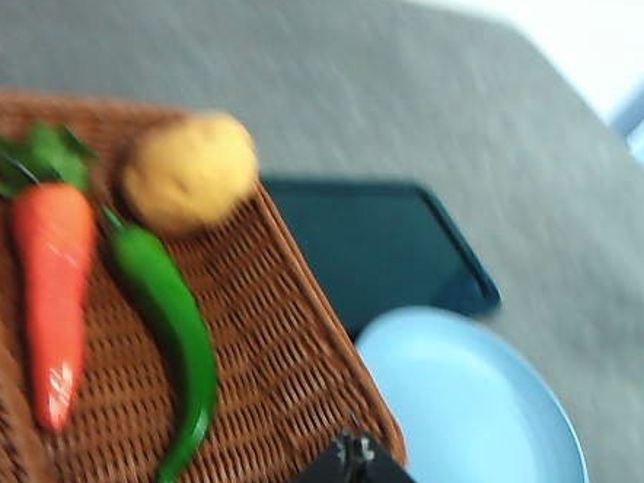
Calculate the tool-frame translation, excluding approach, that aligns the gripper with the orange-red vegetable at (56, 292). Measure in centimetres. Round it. Move the gripper 15 cm left and 3 cm down.
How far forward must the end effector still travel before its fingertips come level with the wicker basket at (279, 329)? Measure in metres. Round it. Approximately 0.26 m.
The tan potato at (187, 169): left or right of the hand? Confirmed: left.
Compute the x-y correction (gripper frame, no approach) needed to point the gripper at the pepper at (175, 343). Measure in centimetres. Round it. To center the pepper at (175, 343) on the tool axis, the gripper moves 10 cm left and 7 cm down.
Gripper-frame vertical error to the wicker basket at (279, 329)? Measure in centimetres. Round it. The TCP, moving up or down in gripper coordinates to center on the wicker basket at (279, 329), needs to go 7 cm down.
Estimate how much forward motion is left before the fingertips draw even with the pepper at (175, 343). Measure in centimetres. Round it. Around 22 cm to go.
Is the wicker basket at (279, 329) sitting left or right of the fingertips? Left, as far as I can tell.
